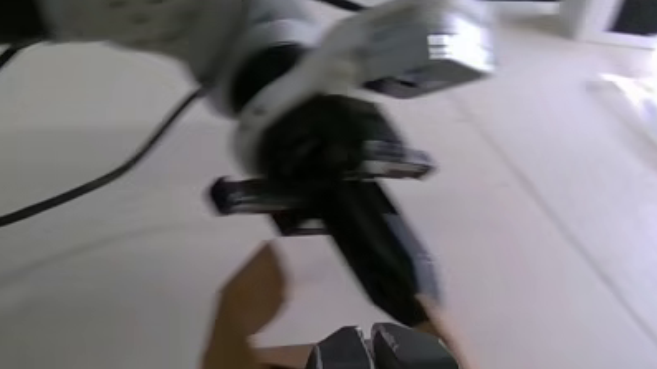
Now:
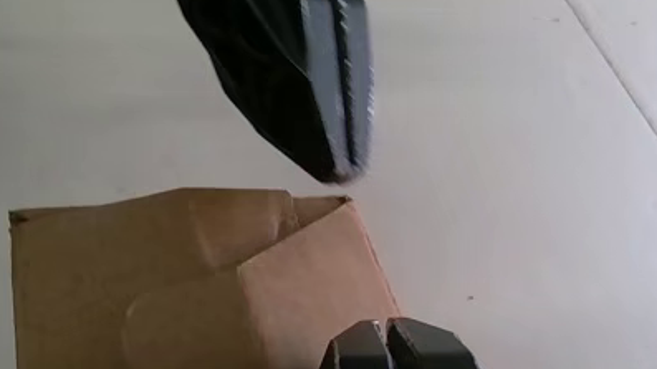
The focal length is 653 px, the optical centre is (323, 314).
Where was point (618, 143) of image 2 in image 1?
[560, 272]
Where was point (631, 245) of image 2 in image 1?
[574, 347]
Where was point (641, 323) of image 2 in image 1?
out of view
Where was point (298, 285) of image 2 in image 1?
out of view
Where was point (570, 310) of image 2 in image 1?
out of view
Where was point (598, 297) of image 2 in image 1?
out of view
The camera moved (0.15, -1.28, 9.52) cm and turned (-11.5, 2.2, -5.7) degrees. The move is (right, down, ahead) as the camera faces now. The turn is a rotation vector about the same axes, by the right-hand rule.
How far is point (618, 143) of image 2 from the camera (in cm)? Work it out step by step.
Match in image 1: (560, 272)
Lens distortion: small
Corrected for the turn = (560, 272) rotated by (11.5, -2.2, 5.7) degrees = (548, 162)
Disparity in x = 548 - 618 = -70 px
Pixels from centre = 548 - 323 = 225 px
Depth = (focal length × move right - pixels from centre × move ahead) / disparity = (653 × 0.15 - 225 × 9.52) / (-70) = (97.95 - 2142) / (-70) = -2044.05 / (-70) = 29.2 cm
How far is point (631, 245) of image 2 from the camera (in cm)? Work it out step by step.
Match in image 1: (574, 347)
Lens distortion: small
Corrected for the turn = (574, 347) rotated by (11.5, -2.2, 5.7) degrees = (549, 239)
Disparity in x = 549 - 631 = -82 px
Pixels from centre = 549 - 323 = 226 px
Depth = (focal length × move right - pixels from centre × move ahead) / disparity = (653 × 0.15 - 226 × 9.52) / (-82) = (97.95 - 2151.52) / (-82) = -2053.57 / (-82) = 25.0 cm
